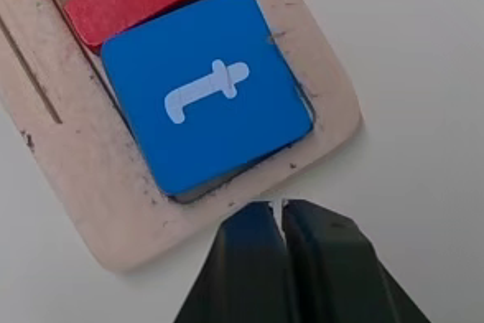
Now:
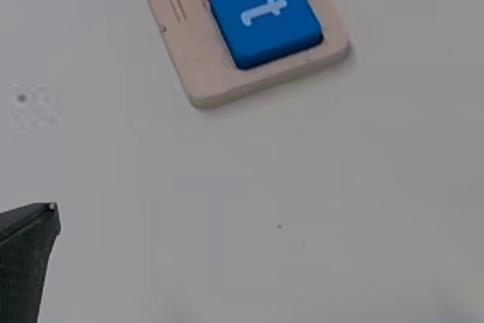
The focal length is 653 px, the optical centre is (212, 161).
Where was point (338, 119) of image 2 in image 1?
hidden
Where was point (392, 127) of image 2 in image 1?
hidden
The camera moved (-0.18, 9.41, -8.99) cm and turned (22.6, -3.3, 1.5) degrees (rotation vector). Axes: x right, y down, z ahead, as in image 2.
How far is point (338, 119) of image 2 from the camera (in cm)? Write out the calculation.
Match in image 1: hidden, so can't triangulate
Depth by eye ≈ 20.3 cm
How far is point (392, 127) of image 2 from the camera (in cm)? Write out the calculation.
Match in image 1: hidden, so can't triangulate
Depth by eye ≈ 20.1 cm
